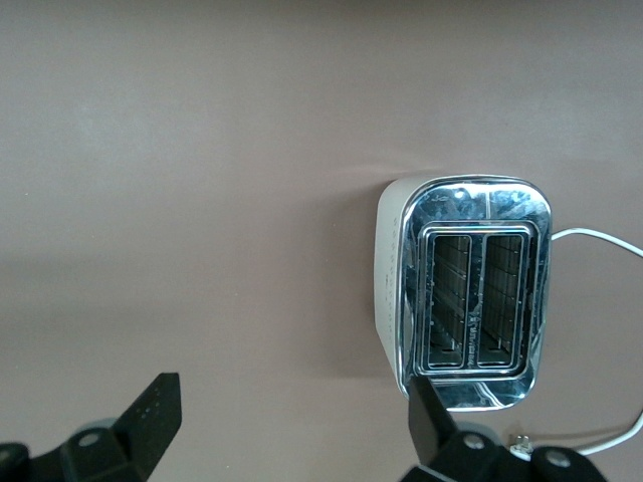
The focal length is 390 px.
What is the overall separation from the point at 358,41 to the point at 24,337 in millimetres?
640

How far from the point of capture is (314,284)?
56.8 cm

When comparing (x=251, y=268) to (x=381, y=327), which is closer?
(x=381, y=327)

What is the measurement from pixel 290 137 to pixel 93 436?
47.0 centimetres

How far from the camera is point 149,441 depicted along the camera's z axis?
124 millimetres

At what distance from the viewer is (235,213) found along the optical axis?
54.8 cm

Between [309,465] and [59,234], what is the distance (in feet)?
1.69

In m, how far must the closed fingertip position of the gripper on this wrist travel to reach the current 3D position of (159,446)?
0.06

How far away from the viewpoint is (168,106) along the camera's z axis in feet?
1.71

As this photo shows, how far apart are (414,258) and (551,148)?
1.044ft

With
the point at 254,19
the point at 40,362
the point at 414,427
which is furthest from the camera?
the point at 40,362

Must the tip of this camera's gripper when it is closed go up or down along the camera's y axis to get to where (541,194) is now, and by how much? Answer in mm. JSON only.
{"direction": "up", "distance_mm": 107}

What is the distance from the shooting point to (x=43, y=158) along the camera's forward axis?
1.734 ft

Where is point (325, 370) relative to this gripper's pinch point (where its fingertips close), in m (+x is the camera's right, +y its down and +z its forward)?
(0.012, 0.134, 0.428)

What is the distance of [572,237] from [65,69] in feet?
2.43

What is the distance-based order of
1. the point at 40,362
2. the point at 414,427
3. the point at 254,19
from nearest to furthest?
1. the point at 414,427
2. the point at 254,19
3. the point at 40,362

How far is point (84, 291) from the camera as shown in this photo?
0.56 meters

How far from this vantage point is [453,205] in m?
0.37

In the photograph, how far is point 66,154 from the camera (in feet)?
1.73

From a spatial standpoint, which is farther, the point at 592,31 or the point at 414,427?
the point at 592,31

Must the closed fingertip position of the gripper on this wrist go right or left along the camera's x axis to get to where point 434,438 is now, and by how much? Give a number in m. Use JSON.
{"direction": "right", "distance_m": 0.044}

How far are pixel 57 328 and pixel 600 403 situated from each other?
33.21 inches

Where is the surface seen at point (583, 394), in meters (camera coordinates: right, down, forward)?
(0.409, 0.239, 0.608)

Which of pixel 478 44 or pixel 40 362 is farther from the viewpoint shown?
pixel 40 362

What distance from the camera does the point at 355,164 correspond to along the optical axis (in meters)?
0.54

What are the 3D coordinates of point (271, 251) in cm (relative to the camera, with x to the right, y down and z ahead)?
(-7.5, 1.3, 55.9)

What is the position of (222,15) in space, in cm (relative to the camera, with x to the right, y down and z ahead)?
(-13.3, -29.7, 50.4)
